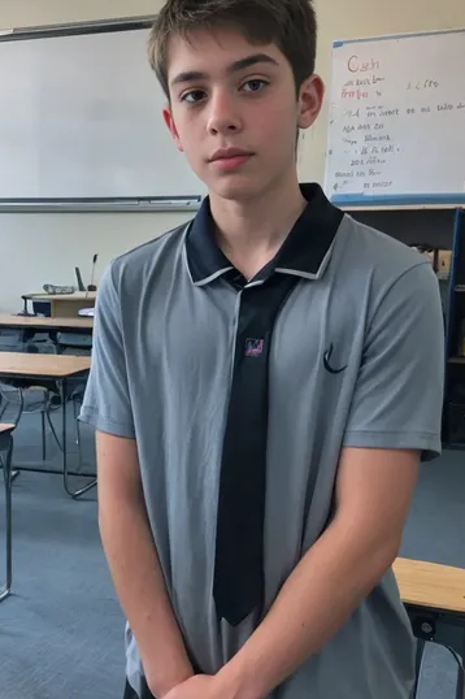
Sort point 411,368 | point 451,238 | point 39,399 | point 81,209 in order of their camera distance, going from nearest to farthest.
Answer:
1. point 411,368
2. point 39,399
3. point 451,238
4. point 81,209

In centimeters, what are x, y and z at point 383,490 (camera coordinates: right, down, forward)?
(16, 15, 72)

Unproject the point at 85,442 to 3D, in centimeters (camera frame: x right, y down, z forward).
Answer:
(-94, 59, 436)

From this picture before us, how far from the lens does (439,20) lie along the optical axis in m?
4.78

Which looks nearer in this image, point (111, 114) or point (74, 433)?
point (74, 433)

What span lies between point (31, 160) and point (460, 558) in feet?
15.4

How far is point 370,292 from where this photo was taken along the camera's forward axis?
732 millimetres

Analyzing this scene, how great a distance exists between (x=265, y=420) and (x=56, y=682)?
5.30ft

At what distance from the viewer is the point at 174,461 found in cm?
80

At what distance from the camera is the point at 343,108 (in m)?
4.89

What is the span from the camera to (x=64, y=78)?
223 inches

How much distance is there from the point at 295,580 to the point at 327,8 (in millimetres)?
5050

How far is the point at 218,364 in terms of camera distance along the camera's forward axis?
0.77 m

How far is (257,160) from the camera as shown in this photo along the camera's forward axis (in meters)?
0.75

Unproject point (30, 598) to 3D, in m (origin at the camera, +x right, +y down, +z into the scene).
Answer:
(-0.74, 0.91, 2.47)

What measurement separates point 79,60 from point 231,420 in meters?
5.52

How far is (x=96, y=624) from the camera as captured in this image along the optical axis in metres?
2.29

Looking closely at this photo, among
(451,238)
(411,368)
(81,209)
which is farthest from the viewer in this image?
(81,209)

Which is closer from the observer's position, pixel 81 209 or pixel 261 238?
pixel 261 238

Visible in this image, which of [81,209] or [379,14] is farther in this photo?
[81,209]

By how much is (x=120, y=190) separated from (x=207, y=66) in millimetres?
5081

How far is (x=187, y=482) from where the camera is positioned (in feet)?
2.59

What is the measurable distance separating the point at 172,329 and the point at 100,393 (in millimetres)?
130
